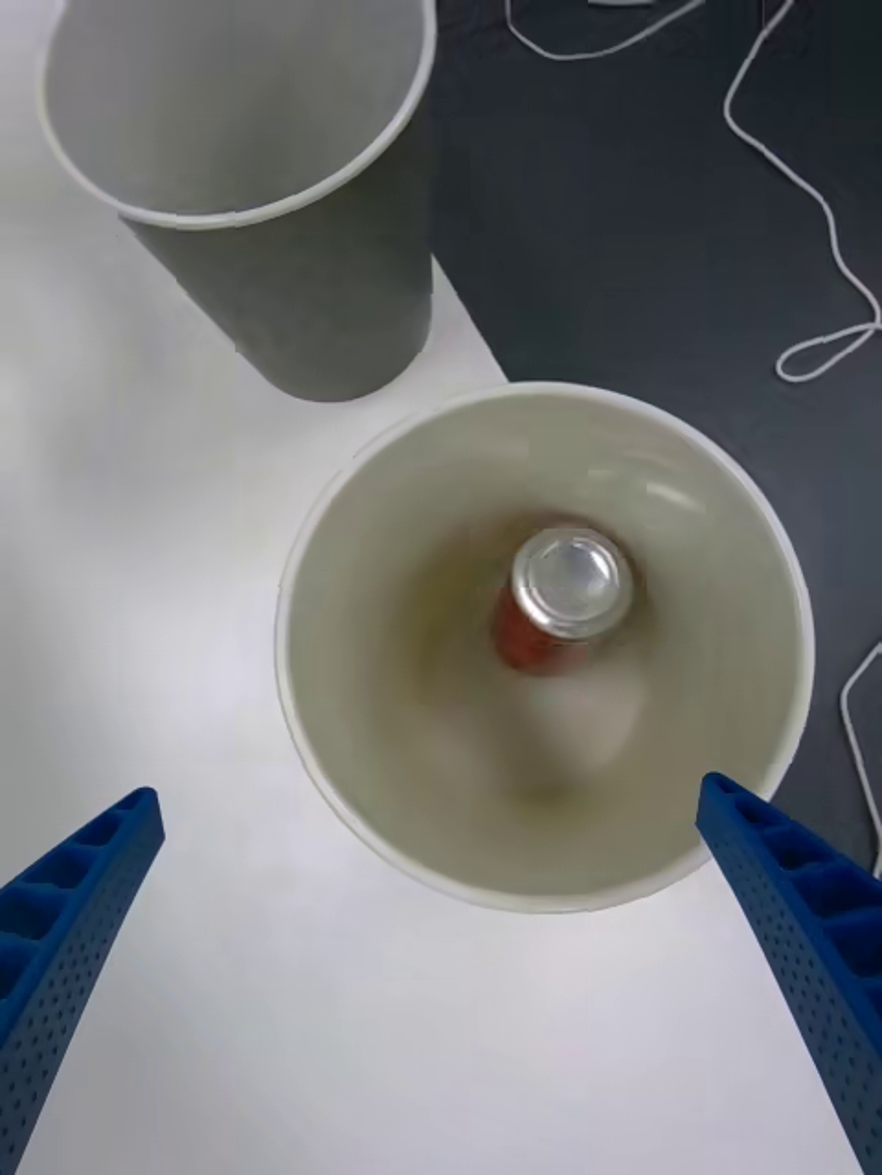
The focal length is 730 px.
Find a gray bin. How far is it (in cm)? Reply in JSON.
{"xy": [313, 202], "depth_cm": 35.0}
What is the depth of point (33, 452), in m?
0.591
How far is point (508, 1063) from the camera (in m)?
0.451
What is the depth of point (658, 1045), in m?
0.446
